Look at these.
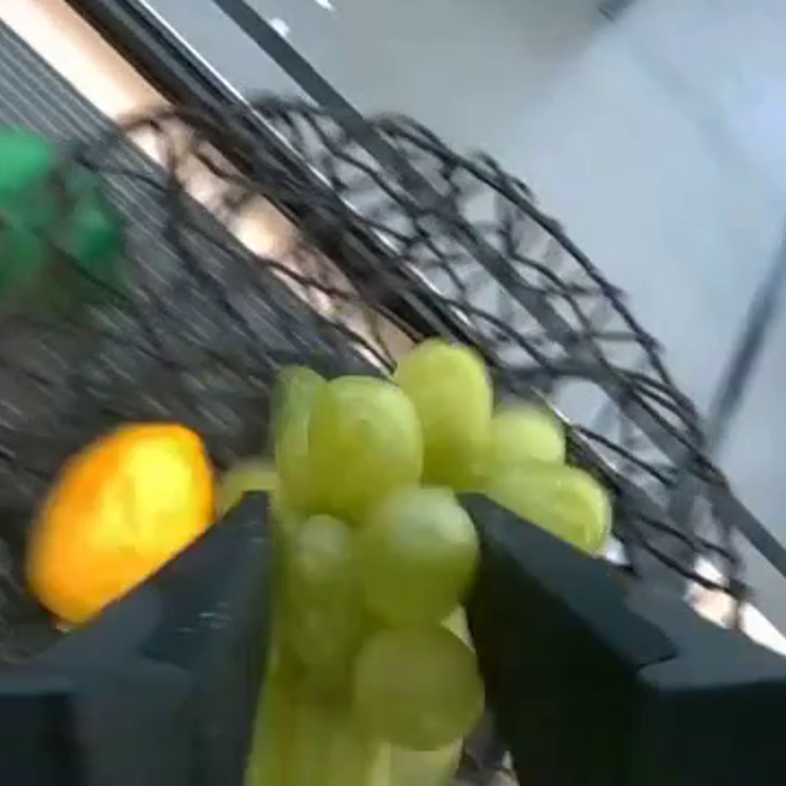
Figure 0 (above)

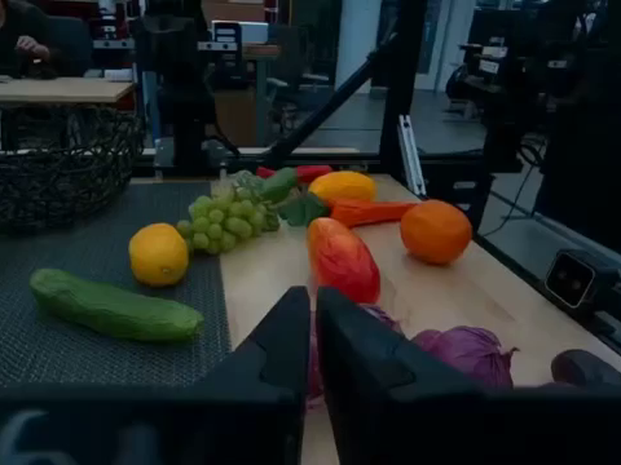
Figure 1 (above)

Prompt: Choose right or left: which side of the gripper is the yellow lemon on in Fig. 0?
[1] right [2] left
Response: 2

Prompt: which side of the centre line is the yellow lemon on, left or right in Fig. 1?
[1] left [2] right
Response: 1

